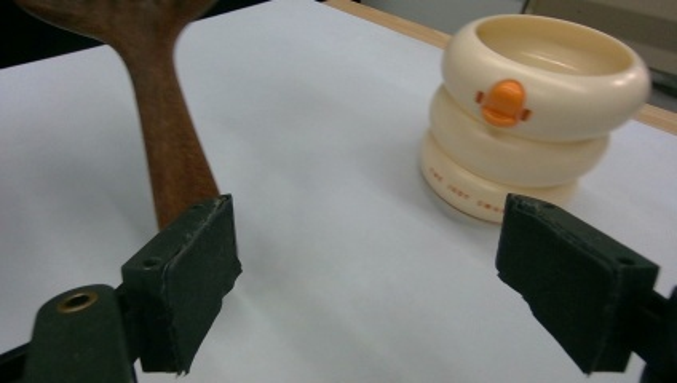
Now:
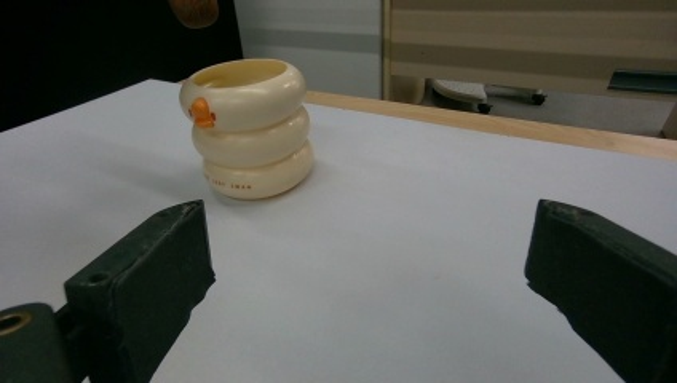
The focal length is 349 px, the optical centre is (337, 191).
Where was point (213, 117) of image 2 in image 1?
[523, 115]
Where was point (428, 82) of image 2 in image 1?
hidden
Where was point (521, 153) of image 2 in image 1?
out of view
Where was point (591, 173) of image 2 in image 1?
out of view
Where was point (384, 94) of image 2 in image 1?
hidden
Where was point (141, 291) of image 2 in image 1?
on the gripper
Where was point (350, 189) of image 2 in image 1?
[624, 238]
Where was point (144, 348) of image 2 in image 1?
on the gripper
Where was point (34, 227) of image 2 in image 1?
hidden
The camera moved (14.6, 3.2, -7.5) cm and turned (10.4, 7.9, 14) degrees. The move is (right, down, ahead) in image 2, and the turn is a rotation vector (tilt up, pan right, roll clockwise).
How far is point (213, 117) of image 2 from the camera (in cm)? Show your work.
In image 1: (523, 115)
Lens distortion: small
Corrected for the turn = (523, 115) rotated by (-10.4, -7.9, -14) degrees = (447, 148)
Shift in x = 447 − 213 = 234 px
Pixels from centre = 447 − 337 = 110 px
Depth = (focal length × move right − pixels from centre × move ahead) / shift = (349 × 14.6 − 110 × (-7.5)) / 234 = (5095.4 − (-825)) / 234 = 5920.4 / 234 = 25.3 cm
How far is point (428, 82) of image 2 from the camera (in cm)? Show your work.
In image 1: hidden, so can't triangulate
Estimated depth ≈ 201.3 cm
